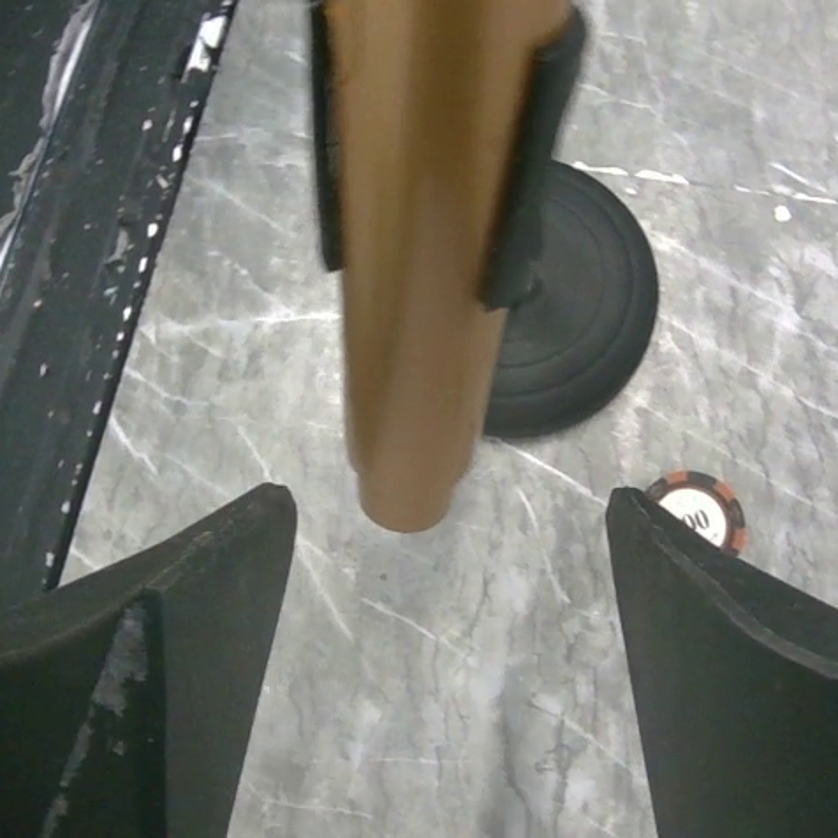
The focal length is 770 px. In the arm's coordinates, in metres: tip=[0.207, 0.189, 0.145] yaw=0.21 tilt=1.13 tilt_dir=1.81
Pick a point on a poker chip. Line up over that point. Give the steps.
Poker chip: at (694, 495)
Where the gripper would land: (484, 559)
Gap right in the picture ~ 0.078 m
Gap up in the picture ~ 0.023 m
Picture right, in the arm's axes = (cos(yaw), sin(yaw)) = (cos(0.21), sin(0.21)) = (0.978, 0.208)
Picture up, in the arm's axes = (-sin(yaw), cos(yaw)) = (-0.208, 0.978)
Move = gap right * picture right + gap up * picture up = 0.078 * (0.978, 0.208) + 0.023 * (-0.208, 0.978) = (0.072, 0.039) m
Target = tip + move = (0.207, 0.189) + (0.072, 0.039) = (0.279, 0.228) m
Length of the move = sqrt(0.072**2 + 0.039**2) = 0.082 m
Already lined up (within 0.02 m)? 0.082 >= 0.02, so no
